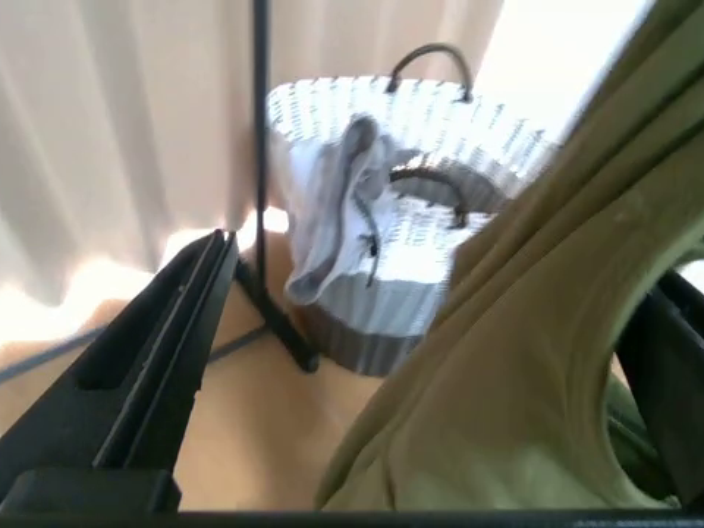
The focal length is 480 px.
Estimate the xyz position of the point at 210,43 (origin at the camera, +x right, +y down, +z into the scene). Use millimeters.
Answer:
(-228, -356, 781)

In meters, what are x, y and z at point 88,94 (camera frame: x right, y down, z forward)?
(-0.379, -0.244, 0.705)

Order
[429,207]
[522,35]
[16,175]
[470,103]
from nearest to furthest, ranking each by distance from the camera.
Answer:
[429,207], [16,175], [470,103], [522,35]

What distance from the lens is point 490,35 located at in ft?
4.11

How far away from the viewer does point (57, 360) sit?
2.926 ft

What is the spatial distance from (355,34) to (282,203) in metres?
0.40

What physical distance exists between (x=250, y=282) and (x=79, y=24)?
54.8 cm

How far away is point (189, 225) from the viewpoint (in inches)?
40.14

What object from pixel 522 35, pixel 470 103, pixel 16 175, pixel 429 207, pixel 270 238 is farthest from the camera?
pixel 522 35

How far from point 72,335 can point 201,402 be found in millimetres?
283

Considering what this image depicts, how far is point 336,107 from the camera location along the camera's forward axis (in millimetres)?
838

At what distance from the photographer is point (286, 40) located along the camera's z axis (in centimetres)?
86.6

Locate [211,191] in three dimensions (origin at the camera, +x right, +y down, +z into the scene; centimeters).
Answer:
(-28.8, -15.0, 100.1)

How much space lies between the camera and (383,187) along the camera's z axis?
0.58 meters

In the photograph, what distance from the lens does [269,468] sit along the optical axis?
0.82m

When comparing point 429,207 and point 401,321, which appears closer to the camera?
point 429,207

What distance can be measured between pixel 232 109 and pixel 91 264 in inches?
15.91

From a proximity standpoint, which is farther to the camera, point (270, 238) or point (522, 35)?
point (522, 35)

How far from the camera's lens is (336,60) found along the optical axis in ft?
3.17

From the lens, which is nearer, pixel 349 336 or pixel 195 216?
pixel 349 336

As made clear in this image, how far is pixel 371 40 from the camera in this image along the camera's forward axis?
0.99 m

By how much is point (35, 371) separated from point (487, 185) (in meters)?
0.89

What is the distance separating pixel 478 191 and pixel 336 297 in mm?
371
